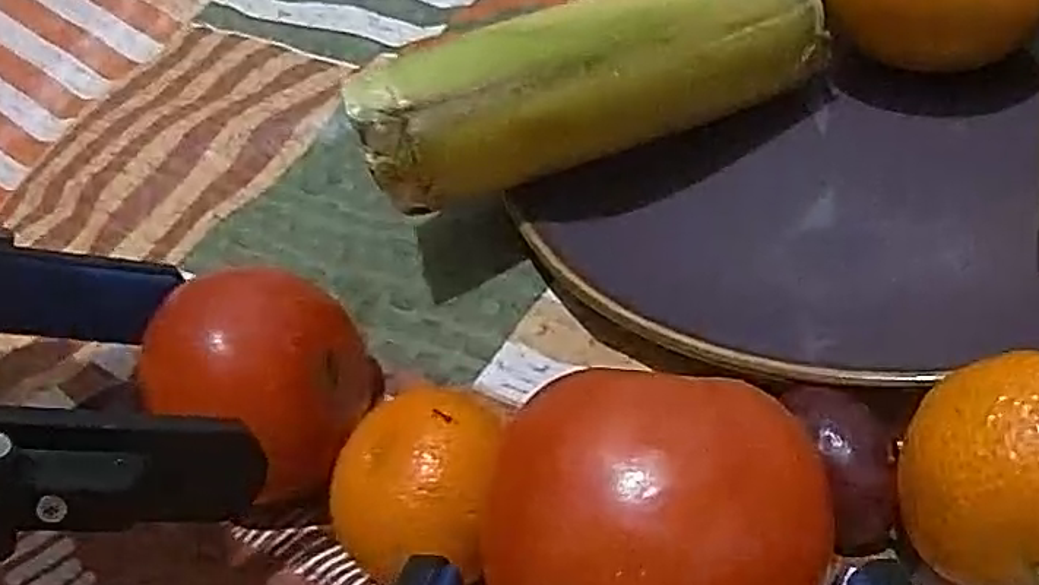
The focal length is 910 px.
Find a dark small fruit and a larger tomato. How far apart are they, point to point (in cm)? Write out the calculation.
Dark small fruit: pixel (849, 433), depth ≈ 14.0 cm
Larger tomato: pixel (655, 533), depth ≈ 10.9 cm
Offset in the image plane ≈ 3.2 cm
Depth offset = 14.0 - 10.9 = 3.1 cm
Distance = √(offset in the image plane² + depth offset²) = √(3.2² + 3.1²) = 4.5 cm
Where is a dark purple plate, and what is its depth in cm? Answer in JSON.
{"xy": [849, 230], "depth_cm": 18.4}
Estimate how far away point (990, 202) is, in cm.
18.2
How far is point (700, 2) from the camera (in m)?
0.187
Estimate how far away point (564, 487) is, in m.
0.113
